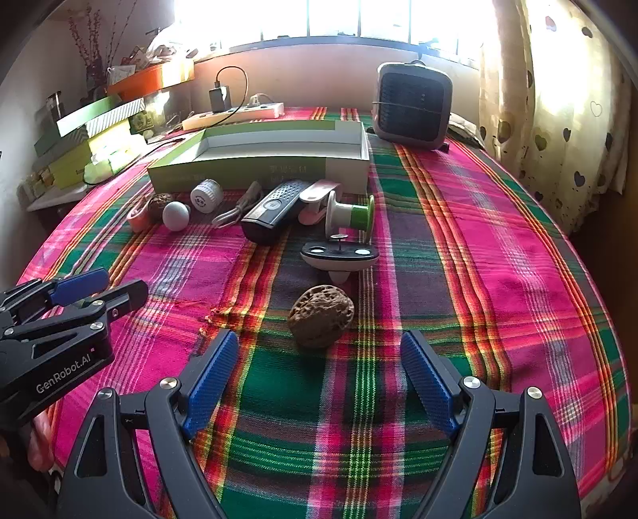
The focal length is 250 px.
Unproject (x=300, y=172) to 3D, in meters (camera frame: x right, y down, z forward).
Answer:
(-0.015, -0.084, 0.205)

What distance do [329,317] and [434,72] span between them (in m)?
0.354

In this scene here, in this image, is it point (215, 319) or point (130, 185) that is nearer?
point (215, 319)

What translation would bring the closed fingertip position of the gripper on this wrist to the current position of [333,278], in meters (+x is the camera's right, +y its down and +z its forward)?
(0.008, -0.031, 0.015)

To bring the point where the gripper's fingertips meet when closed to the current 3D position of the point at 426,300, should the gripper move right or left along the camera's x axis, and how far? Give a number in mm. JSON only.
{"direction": "right", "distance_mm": 65}

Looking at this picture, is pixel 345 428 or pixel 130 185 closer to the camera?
pixel 345 428

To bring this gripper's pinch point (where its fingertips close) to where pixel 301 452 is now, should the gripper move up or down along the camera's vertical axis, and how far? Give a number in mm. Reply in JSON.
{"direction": "down", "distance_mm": 42}

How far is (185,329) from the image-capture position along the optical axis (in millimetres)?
125

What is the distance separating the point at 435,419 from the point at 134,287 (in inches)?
6.83

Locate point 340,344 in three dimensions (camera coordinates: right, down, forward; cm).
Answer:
(1.2, 3.9, 12.0)

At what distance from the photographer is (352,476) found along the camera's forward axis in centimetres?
7.4

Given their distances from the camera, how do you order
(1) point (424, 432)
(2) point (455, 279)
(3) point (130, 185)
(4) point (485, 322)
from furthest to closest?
1. (3) point (130, 185)
2. (2) point (455, 279)
3. (4) point (485, 322)
4. (1) point (424, 432)

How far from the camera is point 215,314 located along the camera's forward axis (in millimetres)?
132

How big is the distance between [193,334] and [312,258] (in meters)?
0.080

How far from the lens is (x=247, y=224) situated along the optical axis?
0.523ft

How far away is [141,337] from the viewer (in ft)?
0.386

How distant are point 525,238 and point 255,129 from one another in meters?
0.368

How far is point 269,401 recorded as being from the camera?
0.323 ft

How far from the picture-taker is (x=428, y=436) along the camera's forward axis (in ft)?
0.273

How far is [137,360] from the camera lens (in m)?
0.107

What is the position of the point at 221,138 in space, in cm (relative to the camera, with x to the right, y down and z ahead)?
(-14.6, -19.9, 31.9)

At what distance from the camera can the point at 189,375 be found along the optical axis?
73 mm

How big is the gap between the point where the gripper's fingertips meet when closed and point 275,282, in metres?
0.043

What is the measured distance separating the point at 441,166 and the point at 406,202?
0.132 m

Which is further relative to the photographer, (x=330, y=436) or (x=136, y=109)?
(x=136, y=109)

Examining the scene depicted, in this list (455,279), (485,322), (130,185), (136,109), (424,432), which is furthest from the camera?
(136,109)

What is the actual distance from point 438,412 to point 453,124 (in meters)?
0.519
